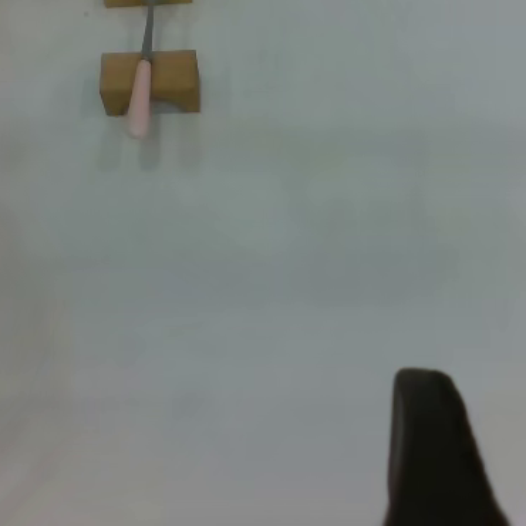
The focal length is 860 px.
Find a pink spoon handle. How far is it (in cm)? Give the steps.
Position in the image: (138, 105)
Opposite edges: (137, 137), (140, 61)
Size in pixels = √((140 - 137)² + (137 - 61)²) = 76 px
Actual size ≈ 4.9 cm
Depth = focal length × actual size / size in pixels = 860 × 4.9 / 76 = 55.4 cm
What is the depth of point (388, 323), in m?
0.486
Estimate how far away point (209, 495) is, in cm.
44.2
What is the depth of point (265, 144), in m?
0.546
